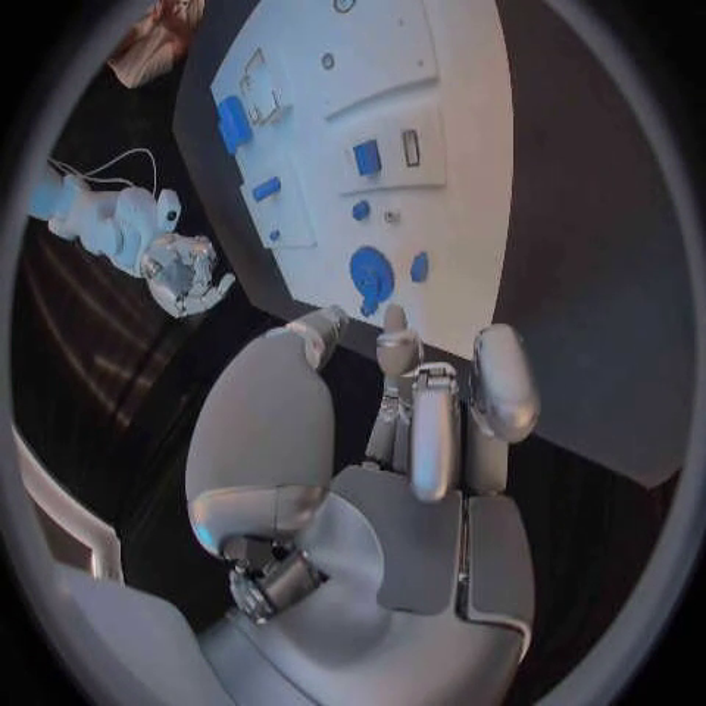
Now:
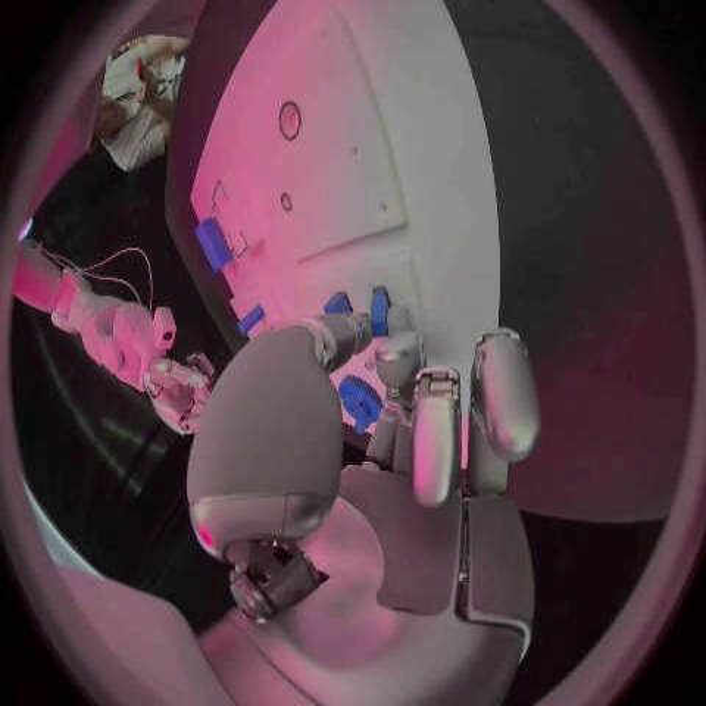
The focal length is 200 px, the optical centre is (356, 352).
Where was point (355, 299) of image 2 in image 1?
[383, 145]
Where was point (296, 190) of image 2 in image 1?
[339, 49]
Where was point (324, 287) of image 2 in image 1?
[352, 139]
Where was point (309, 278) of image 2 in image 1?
[337, 134]
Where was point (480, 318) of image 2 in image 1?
[498, 168]
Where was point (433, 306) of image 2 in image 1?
[456, 154]
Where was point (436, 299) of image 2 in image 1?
[459, 147]
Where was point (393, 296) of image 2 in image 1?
[421, 139]
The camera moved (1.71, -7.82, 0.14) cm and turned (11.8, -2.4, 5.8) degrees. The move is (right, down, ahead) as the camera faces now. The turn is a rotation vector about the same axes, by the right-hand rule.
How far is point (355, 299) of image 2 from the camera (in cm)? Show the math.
Match in image 1: (383, 145)
Lens distortion: too large to triangulate
Estimated depth ≈ 15.8 cm
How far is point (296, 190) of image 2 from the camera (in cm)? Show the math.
Match in image 1: (339, 49)
Lens distortion: too large to triangulate
Estimated depth ≈ 12.7 cm
